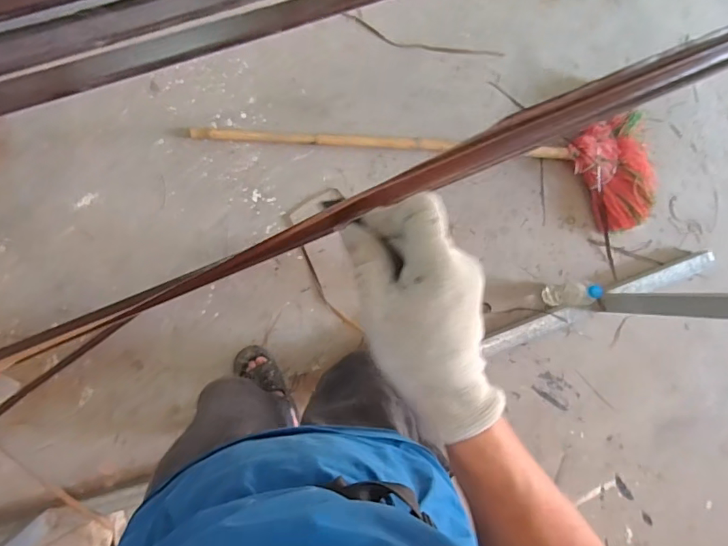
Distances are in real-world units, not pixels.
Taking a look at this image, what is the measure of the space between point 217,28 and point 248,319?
91.5 centimetres

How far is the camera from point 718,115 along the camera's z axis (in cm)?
137.7

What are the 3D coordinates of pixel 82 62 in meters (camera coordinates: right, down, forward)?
(-0.201, -0.151, 0.346)

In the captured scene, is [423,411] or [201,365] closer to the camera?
[423,411]

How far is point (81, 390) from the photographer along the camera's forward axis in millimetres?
1152

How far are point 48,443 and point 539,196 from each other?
1.383m

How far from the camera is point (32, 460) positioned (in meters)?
1.121

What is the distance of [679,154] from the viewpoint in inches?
55.23

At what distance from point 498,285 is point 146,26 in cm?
107.6

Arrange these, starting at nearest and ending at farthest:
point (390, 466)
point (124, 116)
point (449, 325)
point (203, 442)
point (449, 325) → point (390, 466) → point (203, 442) → point (124, 116)

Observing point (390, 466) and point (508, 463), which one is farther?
point (390, 466)

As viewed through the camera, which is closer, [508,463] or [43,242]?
[508,463]

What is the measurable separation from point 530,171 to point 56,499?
143.1 centimetres

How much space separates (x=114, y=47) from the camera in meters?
0.352

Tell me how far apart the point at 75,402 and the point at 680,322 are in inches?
64.33

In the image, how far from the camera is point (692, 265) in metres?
1.346

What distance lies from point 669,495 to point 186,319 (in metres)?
1.404

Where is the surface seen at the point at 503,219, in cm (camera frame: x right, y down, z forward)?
(38.1, -14.6, 129.6)

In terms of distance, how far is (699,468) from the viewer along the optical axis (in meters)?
1.354

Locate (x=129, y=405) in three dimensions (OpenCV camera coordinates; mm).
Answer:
(-571, 323, 1179)

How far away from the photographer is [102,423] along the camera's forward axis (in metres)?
1.163

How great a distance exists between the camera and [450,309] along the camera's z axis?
26.0cm

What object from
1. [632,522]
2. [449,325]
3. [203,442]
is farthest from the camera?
[632,522]
